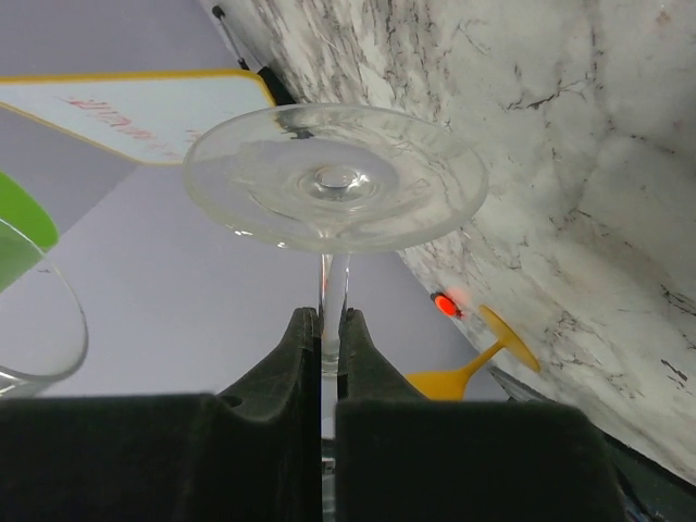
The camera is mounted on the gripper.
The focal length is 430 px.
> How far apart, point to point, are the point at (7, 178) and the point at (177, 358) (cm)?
approx 70 cm
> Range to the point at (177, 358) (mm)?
It's 812 mm away.
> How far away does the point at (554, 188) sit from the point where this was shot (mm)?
I'd estimate 133 mm.
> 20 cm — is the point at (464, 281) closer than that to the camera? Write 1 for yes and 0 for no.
0
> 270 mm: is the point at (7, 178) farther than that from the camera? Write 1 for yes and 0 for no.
0
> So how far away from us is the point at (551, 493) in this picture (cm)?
Approximately 3 cm.
